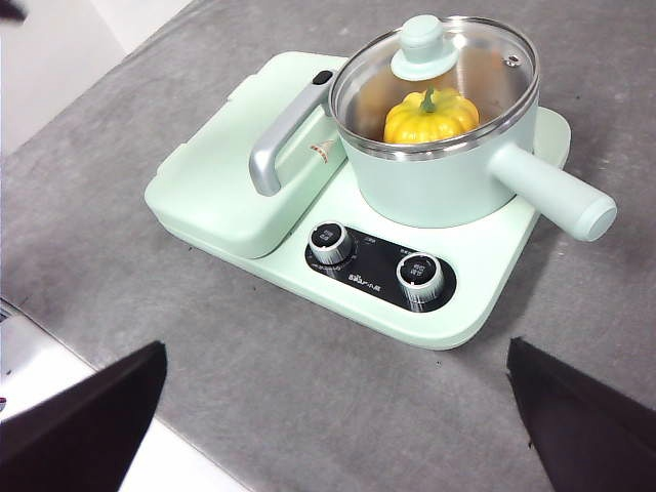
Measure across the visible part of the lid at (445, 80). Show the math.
True span ≈ 15.5 cm
Opposite edges: (335, 118), (535, 51)
Span in the image = √((535 - 335)² + (118 - 51)²) = 211 px
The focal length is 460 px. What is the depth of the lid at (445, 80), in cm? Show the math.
Distance from the camera = focal length × true span / span in the image = 460 × 15.5 / 211 = 33.8 cm
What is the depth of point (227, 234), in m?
0.406
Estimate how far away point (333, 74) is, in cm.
42.8
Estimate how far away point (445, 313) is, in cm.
33.2
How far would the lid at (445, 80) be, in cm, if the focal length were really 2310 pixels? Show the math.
Distance from the camera = focal length × true span / span in the image = 2310 × 15.5 / 211 = 169.7 cm
